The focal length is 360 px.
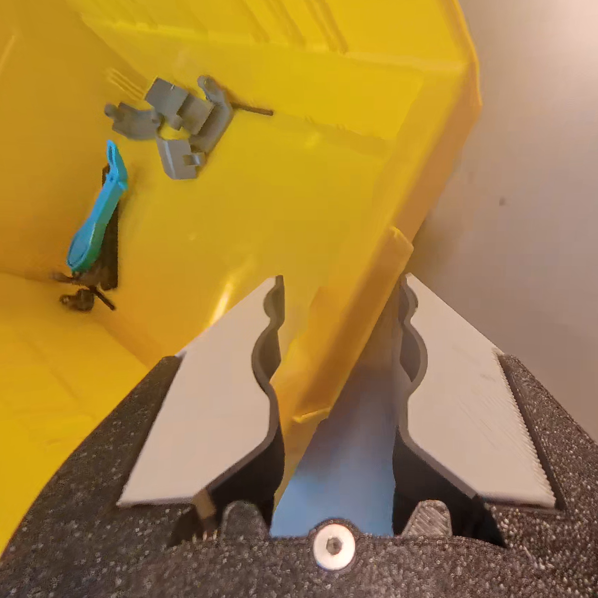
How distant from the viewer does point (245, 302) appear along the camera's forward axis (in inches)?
4.64

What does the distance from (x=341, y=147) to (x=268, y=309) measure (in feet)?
0.41

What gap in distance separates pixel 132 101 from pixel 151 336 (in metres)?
0.18

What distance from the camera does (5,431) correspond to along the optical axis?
6.49 inches

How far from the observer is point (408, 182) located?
12.3 cm

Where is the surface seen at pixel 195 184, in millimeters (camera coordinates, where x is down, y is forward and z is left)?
(-77, 262, 67)

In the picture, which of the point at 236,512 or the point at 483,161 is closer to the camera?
the point at 236,512

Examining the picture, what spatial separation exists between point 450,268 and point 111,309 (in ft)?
0.79

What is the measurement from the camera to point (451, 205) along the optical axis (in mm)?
167

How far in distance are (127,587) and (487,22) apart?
244 mm

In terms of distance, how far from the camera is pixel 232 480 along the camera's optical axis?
2.59 inches

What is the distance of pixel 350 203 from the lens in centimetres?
19.1

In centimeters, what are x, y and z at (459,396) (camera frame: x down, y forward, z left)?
(2.2, 7.7, -3.6)

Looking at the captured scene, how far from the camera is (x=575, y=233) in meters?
0.14

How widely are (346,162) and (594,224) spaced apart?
0.12 metres

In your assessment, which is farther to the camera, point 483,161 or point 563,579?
point 483,161

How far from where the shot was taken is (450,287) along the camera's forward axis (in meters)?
0.16

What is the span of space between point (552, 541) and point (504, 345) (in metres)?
0.10

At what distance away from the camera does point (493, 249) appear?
0.15 m

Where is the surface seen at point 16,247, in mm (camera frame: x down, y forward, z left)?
(-37, 301, 204)
